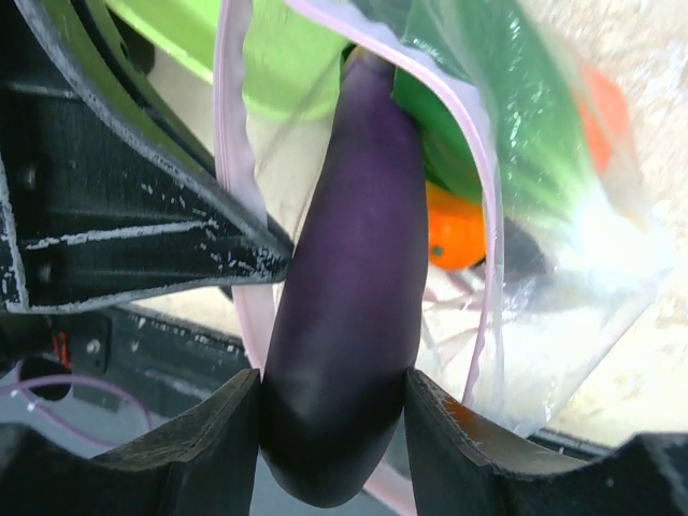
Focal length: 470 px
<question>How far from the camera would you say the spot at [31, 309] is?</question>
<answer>5.0 inches.</answer>
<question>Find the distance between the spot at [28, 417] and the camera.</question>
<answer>23.1 inches.</answer>
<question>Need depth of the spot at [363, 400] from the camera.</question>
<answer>5.1 inches.</answer>
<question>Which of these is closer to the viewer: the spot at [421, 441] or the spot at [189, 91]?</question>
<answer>The spot at [421, 441].</answer>
